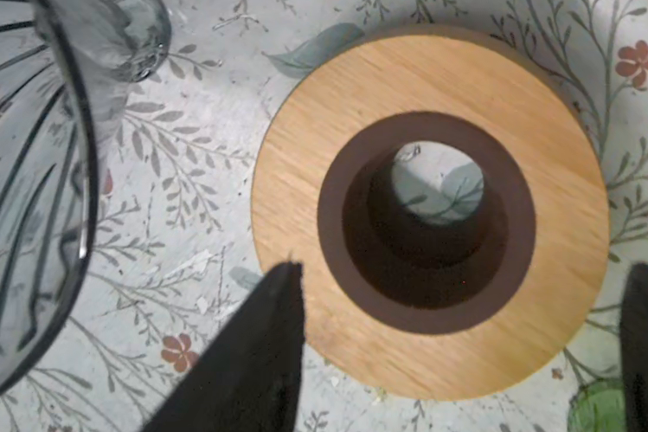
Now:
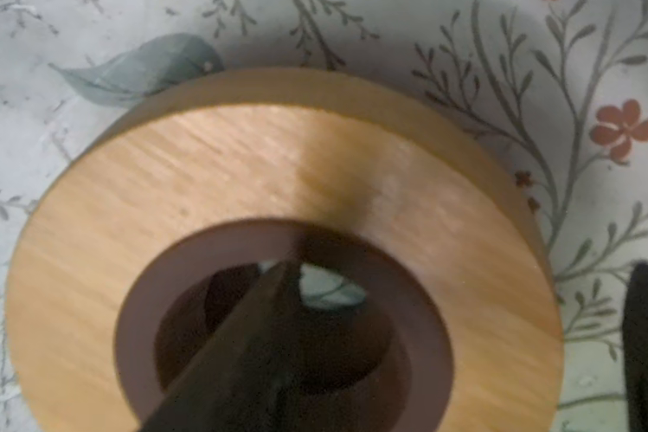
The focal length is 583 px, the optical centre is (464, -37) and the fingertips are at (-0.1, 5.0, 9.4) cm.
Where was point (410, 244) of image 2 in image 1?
[500, 123]
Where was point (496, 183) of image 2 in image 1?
[550, 84]
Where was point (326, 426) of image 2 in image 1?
[452, 283]
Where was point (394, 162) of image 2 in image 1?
[486, 68]
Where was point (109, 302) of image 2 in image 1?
[315, 180]
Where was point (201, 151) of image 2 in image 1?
[369, 69]
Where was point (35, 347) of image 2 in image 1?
[268, 219]
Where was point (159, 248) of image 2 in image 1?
[346, 139]
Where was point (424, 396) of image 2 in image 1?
[517, 241]
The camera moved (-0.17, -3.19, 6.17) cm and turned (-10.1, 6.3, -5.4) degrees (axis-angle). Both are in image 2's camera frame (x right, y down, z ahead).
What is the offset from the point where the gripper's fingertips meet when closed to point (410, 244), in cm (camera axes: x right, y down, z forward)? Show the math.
In image 1: (500, 123)
Lens distortion: small
Corrected for the turn = (500, 123) rotated by (10.1, -6.3, 5.4) degrees = (426, 16)
Disparity in y = 16 - 244 = -228 px
Pixels from centre = 16 - (-37) = 53 px
Depth = (focal length * move down - pixels from centre * move ahead) / disparity = (583 * (-3.19) - 53 * 6.17) / (-228) = (-1859.77 - 327.01) / (-228) = -2186.78 / (-228) = 9.6 cm
Right of the camera ≈ -0.9 cm
Down from the camera ≈ 4.3 cm
From the fingertips = (right, down, depth) - fingertips = (-0.9, 4.3, 9.6) - (-0.1, 5.0, 9.4) = (-0.8, -0.7, 0.2) cm
Between the fingers? yes
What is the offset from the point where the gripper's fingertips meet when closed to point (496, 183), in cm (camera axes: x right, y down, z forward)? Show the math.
In image 1: (550, 84)
Lens distortion: small
Corrected for the turn = (550, 84) rotated by (10.1, -6.3, 5.4) degrees = (477, -17)
Disparity in y = -17 - 183 = -200 px
Pixels from centre = -17 - (-37) = 20 px
Depth = (focal length * move down - pixels from centre * move ahead) / disparity = (583 * (-3.19) - 20 * 6.17) / (-200) = (-1859.77 - 123.4) / (-200) = -1983.17 / (-200) = 9.9 cm
Right of the camera ≈ 0.5 cm
Down from the camera ≈ 3.5 cm
From the fingertips = (right, down, depth) - fingertips = (0.5, 3.5, 9.9) - (-0.1, 5.0, 9.4) = (0.6, -1.5, 0.5) cm
Between the fingers? maybe
